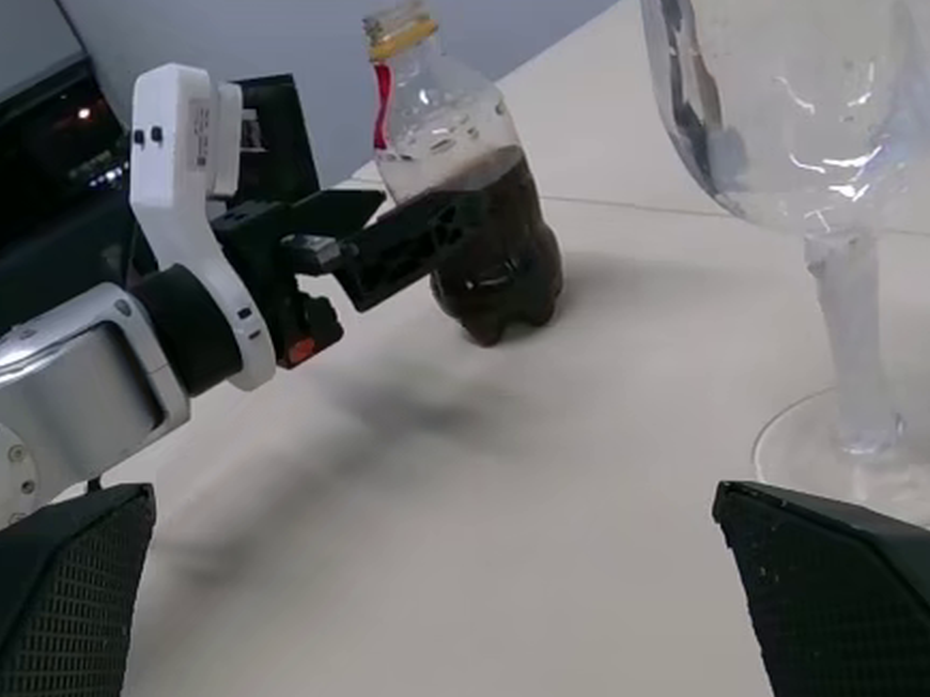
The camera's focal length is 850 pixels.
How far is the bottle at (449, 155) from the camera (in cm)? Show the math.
Physical span ≈ 14.5 cm
Edge pixels: (390, 8), (516, 322)
Span in pixels = sqrt((516 - 390)^2 + (322 - 8)^2) = 338 px
Depth = focal length * physical span / span in pixels = 850 * 14.5 / 338 = 36.5 cm
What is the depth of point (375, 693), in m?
0.264
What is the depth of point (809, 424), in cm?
27.2
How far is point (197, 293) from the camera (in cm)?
29.8
